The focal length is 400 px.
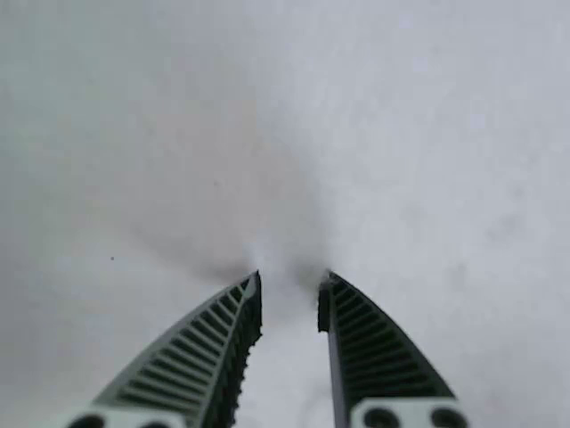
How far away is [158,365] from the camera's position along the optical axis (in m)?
0.089

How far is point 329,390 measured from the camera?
0.136m

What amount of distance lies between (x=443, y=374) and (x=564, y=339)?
0.135 ft

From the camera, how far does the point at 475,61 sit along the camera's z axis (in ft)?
0.354

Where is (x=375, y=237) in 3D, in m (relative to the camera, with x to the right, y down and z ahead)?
(0.027, 0.007, 0.121)

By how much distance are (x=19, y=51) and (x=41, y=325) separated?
0.264ft

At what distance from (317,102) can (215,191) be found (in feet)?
0.125

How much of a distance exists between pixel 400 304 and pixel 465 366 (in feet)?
0.108

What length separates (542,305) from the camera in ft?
0.423

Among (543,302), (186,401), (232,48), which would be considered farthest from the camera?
(543,302)

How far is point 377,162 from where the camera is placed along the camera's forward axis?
0.376 feet

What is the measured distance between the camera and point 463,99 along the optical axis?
0.111 metres

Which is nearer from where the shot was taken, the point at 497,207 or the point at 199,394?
the point at 199,394

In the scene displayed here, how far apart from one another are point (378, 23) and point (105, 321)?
0.117 metres

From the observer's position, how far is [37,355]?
129 mm

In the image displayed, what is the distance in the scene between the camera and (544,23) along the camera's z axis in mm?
106

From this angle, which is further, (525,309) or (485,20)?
(525,309)

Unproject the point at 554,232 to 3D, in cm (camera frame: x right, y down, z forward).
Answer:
(8.2, 0.6, 12.2)

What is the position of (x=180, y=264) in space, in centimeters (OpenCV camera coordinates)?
(-3.2, 1.5, 12.2)

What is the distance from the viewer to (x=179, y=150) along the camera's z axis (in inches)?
4.41

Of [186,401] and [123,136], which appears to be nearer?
[186,401]

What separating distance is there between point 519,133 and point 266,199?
0.074 metres

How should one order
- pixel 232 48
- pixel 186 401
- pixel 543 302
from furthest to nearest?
pixel 543 302, pixel 232 48, pixel 186 401
